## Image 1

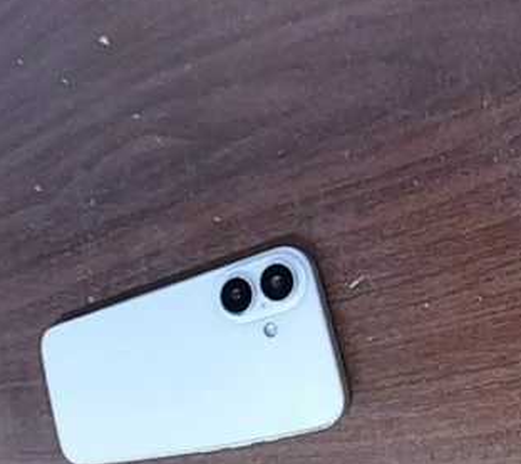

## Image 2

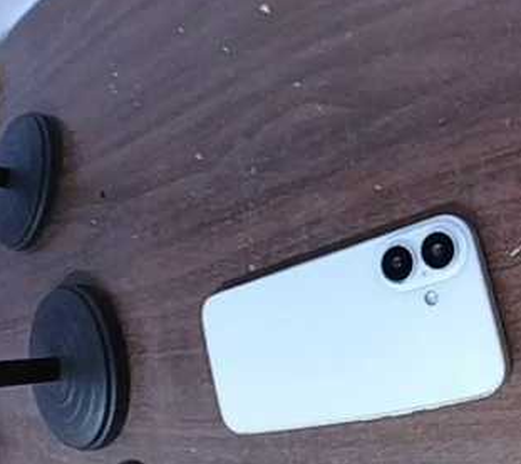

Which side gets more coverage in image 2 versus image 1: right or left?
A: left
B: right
A
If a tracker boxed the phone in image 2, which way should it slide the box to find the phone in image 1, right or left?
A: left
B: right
A
